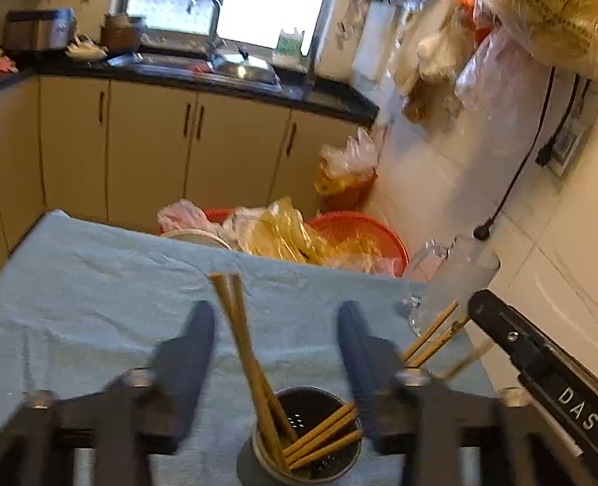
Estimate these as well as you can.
> How far from the camera would you say the holder at (300,456) is?
Maybe 0.8 ft.
> How far from the camera would you say the point at (97,30) is?
Maybe 4.5 ft.
> How far from the camera would you say the point at (81,108) is?
Maybe 3.8 ft.
> How far from the camera would you say the point at (193,130) is?
Maybe 4.2 ft.
> How far from the camera would you say the point at (537,95) is?
Maybe 1.7 ft.
> How far from the camera would you say the point at (343,123) is?
Maybe 4.4 ft.
> please estimate depth for the point at (288,135)
Depth: 4.4 ft.
